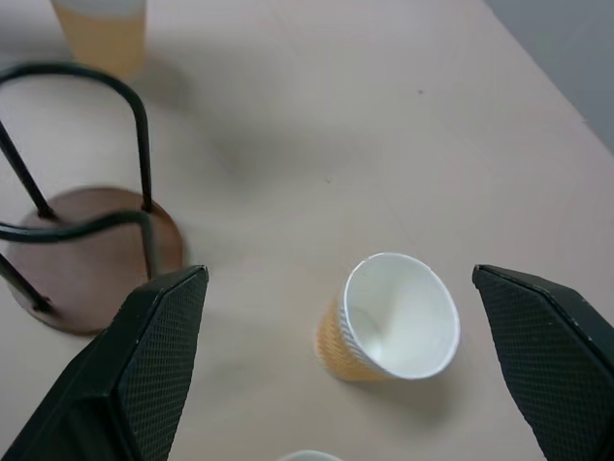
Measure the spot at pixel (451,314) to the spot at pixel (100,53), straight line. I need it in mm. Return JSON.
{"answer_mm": 315}
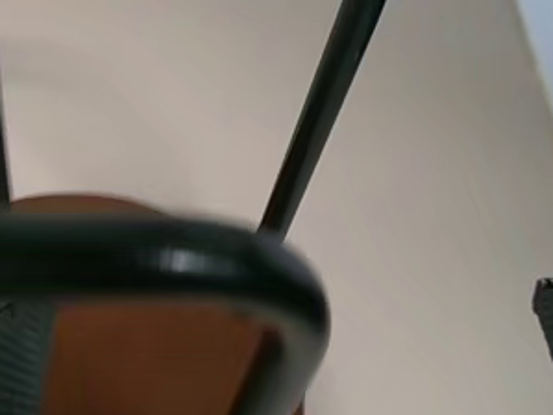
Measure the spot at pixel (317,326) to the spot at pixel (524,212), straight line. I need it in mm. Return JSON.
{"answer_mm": 192}
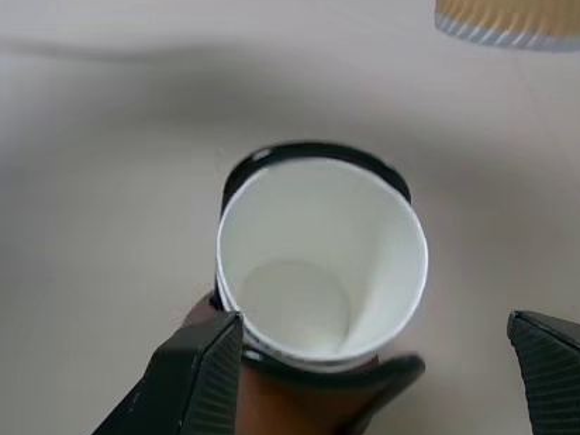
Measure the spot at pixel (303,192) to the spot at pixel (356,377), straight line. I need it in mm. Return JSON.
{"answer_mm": 72}
